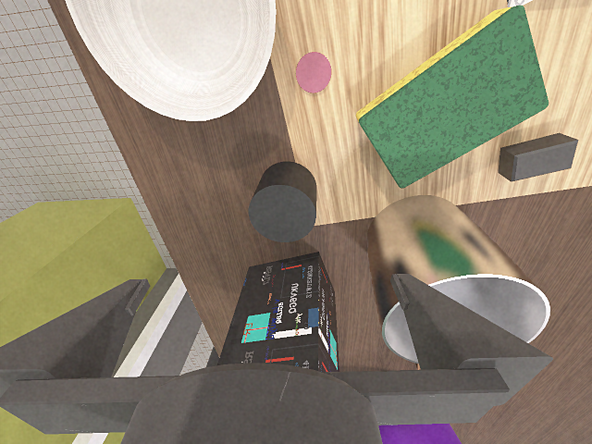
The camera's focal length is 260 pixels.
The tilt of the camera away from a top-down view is 34°.
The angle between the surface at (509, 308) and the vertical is 1°.
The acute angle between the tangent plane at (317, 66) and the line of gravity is 90°.
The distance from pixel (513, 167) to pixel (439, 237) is 79 millimetres.
